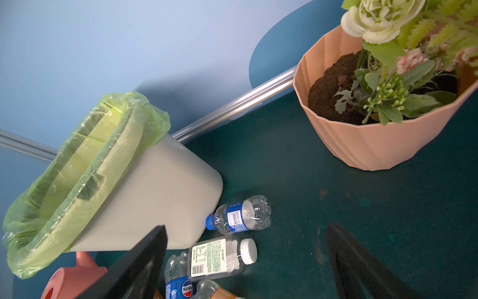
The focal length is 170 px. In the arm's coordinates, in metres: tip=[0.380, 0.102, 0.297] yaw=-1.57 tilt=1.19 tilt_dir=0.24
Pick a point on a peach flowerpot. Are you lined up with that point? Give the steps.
Peach flowerpot: at (375, 144)
Going straight down, the gripper lands at: (322, 259)
Gap right in the picture ≈ 0.114 m
Gap up in the picture ≈ 0.102 m
Picture right, in the arm's axes = (cos(yaw), sin(yaw)) = (cos(-1.57), sin(-1.57)) = (0.001, -1.000)
Picture up, in the arm's axes = (-sin(yaw), cos(yaw)) = (1.000, 0.001)
Move = gap right · picture right + gap up · picture up = 0.114 · (0.001, -1.000) + 0.102 · (1.000, 0.001) = (0.102, -0.114) m
Goal = tip + move = (0.380, 0.102) + (0.102, -0.114) = (0.482, -0.012) m
Distance to move = √(0.102² + (-0.114)²) = 0.153 m
Lined up (within 0.02 m)? 0.153 ≥ 0.02, so no
